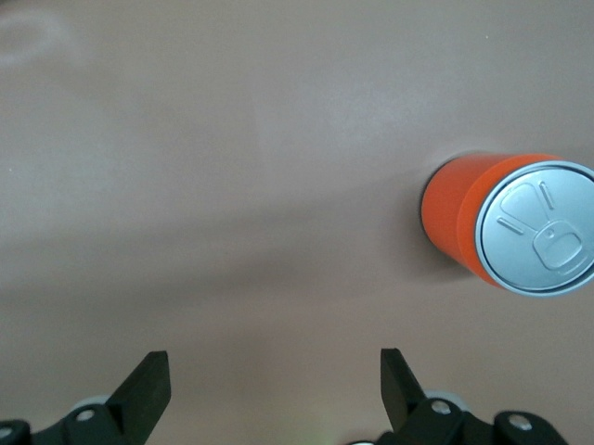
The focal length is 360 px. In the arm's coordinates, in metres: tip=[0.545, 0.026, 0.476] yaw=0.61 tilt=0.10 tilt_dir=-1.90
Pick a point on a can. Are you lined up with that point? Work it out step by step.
Can: at (510, 215)
Spot straight below the gripper: (312, 210)
Error right in the image ≈ 0.240 m
Error up in the image ≈ 0.020 m
Image right, in the arm's axes = (cos(yaw), sin(yaw)) = (cos(0.61), sin(0.61)) = (0.820, 0.573)
Image up, in the arm's axes = (-sin(yaw), cos(yaw)) = (-0.573, 0.820)
Move = error right · image right + error up · image up = 0.240 · (0.820, 0.573) + 0.020 · (-0.573, 0.820) = (0.185, 0.154) m
Goal = tip + move = (0.545, 0.026) + (0.185, 0.154) = (0.730, 0.180) m
Length of the move = √(0.185² + 0.154²) = 0.241 m
Lined up (within 0.02 m)? 0.241 ≥ 0.02, so no
